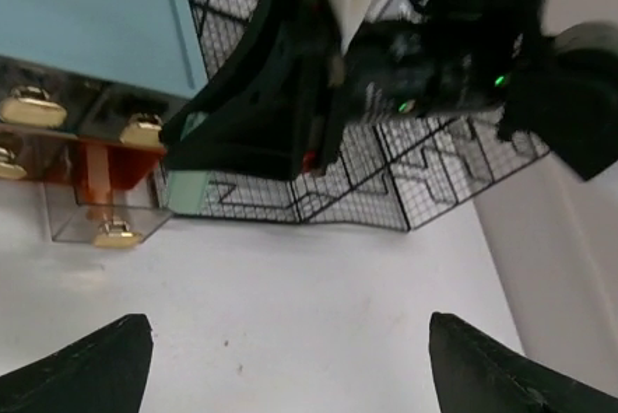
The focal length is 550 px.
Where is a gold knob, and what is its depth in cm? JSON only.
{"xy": [28, 107], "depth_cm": 34.0}
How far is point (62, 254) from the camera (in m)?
0.442
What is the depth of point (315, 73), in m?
0.270
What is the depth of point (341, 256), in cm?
67.3
